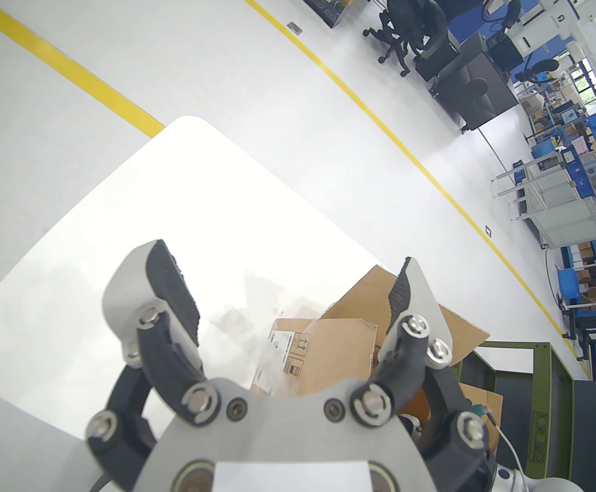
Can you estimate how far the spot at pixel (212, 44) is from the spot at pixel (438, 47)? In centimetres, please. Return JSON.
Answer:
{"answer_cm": 268.2}
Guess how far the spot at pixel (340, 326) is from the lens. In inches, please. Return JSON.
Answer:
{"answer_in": 11.0}
